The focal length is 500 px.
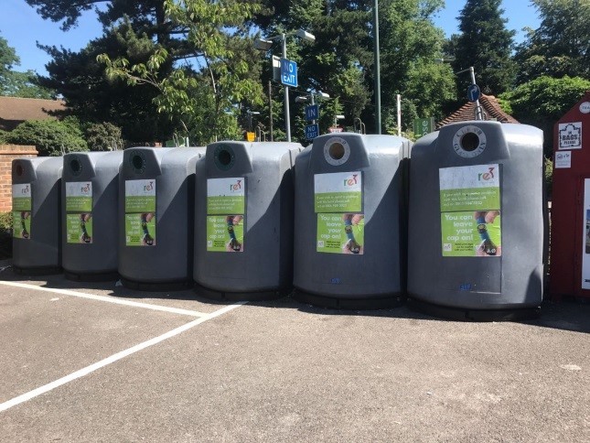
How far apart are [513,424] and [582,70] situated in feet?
129

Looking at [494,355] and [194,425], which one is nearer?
[194,425]

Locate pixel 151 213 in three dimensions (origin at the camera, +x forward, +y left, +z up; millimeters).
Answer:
(5777, 1659, 90)

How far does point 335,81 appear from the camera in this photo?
3516cm

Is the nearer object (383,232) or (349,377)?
(349,377)

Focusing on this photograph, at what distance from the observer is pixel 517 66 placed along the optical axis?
41531mm

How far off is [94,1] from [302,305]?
23505 mm

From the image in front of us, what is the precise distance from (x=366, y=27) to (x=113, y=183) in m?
33.2

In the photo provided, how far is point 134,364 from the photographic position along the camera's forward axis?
368 centimetres

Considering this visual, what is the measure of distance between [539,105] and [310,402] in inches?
1043

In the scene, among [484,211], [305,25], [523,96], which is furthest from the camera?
[305,25]

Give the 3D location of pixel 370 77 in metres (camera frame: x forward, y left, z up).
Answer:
(39.22, -5.88, 11.30)

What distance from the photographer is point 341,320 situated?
15.1 ft

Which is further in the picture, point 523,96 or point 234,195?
point 523,96

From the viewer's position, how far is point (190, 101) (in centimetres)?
1062

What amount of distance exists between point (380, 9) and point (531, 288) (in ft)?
129

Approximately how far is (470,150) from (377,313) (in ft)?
5.66

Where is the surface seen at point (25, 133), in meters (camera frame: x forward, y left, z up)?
(18.02, 9.72, 3.18)

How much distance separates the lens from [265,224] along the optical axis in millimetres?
5266

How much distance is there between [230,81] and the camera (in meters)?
10.6

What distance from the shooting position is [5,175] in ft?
31.2

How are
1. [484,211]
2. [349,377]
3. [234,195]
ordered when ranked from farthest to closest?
[234,195] → [484,211] → [349,377]

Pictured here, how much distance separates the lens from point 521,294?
432cm
